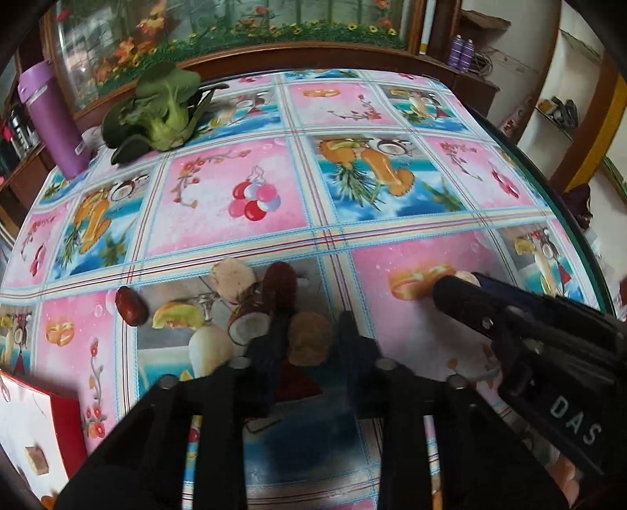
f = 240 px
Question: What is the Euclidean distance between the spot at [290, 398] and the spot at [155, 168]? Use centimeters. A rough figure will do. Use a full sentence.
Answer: The distance of the spot at [290, 398] from the spot at [155, 168] is about 25 cm.

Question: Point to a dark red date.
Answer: [280, 281]

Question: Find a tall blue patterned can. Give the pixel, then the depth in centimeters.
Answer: I'd need a view that shows the tall blue patterned can, and this one doesn't.

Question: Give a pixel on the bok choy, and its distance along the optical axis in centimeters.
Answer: [165, 114], 18 cm

